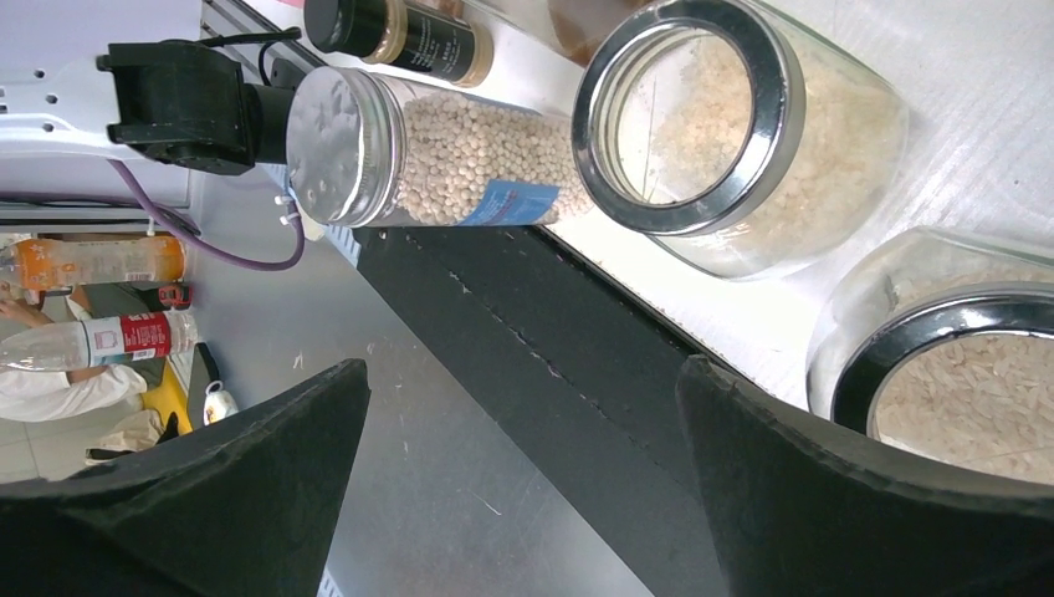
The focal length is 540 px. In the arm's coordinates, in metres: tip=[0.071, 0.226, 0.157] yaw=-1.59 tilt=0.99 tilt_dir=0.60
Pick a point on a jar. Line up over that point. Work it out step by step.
Jar: pixel (741, 129)
Where the gripper would land: (726, 308)
Offset right in the picture ≈ 0.041 m
Offset up in the picture ≈ 0.065 m
Picture right, in the arm's axes = (cos(yaw), sin(yaw)) = (cos(-1.59), sin(-1.59)) = (-0.019, -1.000)
Picture up, in the arm's axes = (-sin(yaw), cos(yaw)) = (1.000, -0.019)
Move = offset right × picture right + offset up × picture up = 0.041 × (-0.019, -1.000) + 0.065 × (1.000, -0.019) = (0.064, -0.042) m
New position = tip + move = (0.071, 0.226) + (0.064, -0.042) = (0.135, 0.184) m
Length of the move = √(0.064² + (-0.042)²) = 0.077 m
Already lined up (within 0.02 m)? 0.077 ≥ 0.02, so no
